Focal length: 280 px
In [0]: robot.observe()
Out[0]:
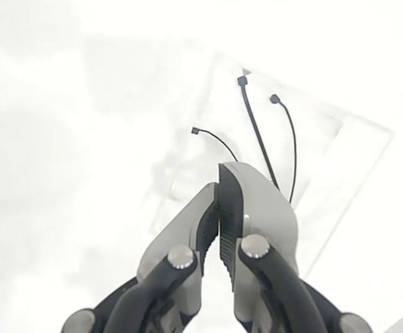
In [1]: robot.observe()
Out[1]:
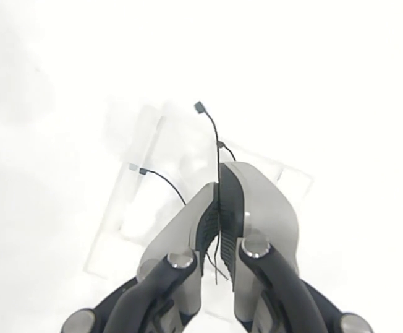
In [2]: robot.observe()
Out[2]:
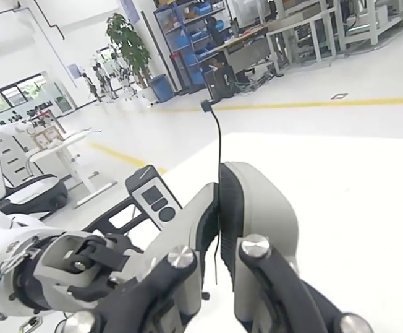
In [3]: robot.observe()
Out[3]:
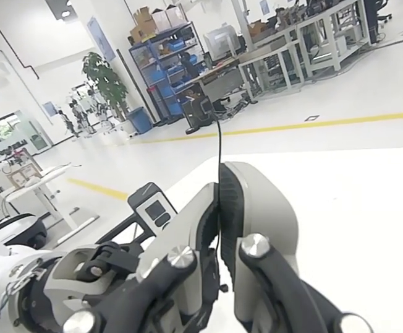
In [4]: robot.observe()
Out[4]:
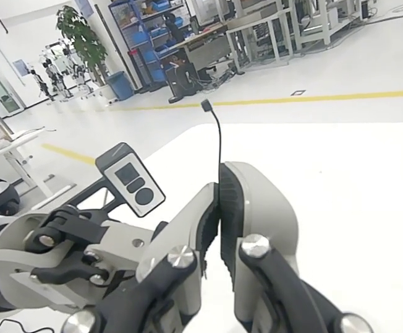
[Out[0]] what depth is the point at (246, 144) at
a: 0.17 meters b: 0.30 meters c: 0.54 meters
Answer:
a: 0.17 meters
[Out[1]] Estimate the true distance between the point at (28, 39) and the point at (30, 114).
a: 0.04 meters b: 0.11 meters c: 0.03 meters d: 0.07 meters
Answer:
a: 0.04 meters
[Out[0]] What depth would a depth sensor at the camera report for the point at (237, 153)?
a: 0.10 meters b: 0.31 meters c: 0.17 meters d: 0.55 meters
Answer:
c: 0.17 meters
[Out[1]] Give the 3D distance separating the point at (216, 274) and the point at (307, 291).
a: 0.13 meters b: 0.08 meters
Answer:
a: 0.13 meters
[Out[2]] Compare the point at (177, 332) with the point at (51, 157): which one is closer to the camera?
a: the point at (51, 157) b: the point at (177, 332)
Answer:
b: the point at (177, 332)
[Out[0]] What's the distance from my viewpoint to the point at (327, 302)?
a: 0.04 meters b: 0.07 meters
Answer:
b: 0.07 meters
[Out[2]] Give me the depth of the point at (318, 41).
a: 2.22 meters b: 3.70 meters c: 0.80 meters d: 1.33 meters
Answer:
b: 3.70 meters
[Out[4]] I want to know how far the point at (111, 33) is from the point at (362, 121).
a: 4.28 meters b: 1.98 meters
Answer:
a: 4.28 meters
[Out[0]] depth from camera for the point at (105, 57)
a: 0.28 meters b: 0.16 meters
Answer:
b: 0.16 meters
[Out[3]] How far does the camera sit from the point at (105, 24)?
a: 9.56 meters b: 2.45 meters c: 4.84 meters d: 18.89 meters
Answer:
c: 4.84 meters
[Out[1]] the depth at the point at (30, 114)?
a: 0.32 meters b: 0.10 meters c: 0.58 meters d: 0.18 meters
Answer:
d: 0.18 meters
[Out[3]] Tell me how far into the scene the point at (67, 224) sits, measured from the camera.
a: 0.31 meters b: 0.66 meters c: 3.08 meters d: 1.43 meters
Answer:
c: 3.08 meters
